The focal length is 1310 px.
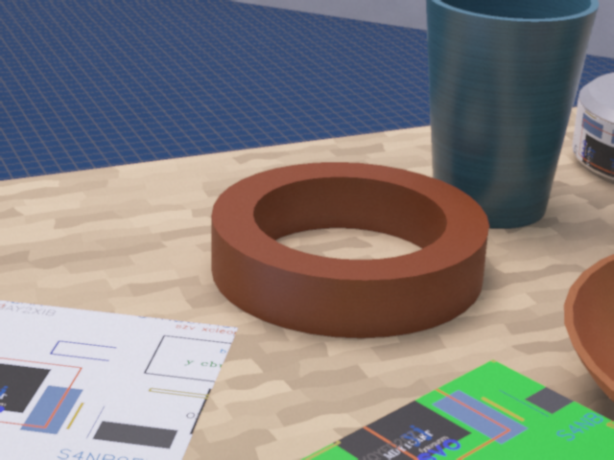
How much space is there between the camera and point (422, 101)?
9.132 feet

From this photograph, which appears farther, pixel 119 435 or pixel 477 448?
pixel 119 435

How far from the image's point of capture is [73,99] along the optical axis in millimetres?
2716

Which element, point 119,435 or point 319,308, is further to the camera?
point 319,308

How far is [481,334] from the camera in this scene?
1.571 ft

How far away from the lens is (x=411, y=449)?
0.931 feet

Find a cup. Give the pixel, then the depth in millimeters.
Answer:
[504,98], 528 millimeters

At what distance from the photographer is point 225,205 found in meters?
0.515

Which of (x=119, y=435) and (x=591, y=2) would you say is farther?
(x=591, y=2)

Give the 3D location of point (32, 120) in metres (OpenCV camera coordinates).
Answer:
(-0.547, -0.219, 2.599)

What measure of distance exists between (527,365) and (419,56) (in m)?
2.648

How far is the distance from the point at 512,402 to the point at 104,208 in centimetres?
30.0

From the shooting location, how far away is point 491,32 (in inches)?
20.27

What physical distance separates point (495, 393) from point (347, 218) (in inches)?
9.98

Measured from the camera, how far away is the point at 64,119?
2.610 meters

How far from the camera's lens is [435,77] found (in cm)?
54.6

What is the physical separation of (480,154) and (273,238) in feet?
0.304

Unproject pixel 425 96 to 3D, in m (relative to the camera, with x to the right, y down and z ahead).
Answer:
(0.255, -0.288, 2.811)
